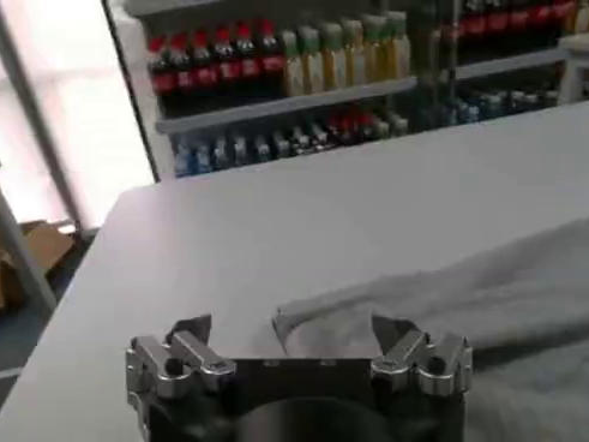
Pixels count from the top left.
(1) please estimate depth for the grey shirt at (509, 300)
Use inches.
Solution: Roughly 11.5 inches from the viewpoint.
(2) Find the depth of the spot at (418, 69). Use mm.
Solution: Depth: 1349 millimetres.
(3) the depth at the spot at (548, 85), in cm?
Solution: The depth is 154.5 centimetres.
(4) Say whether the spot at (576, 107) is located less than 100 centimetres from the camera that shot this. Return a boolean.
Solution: true
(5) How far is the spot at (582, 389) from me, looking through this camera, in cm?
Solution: Looks like 22.9 centimetres.
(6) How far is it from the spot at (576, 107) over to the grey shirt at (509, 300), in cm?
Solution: The distance is about 52.2 centimetres.
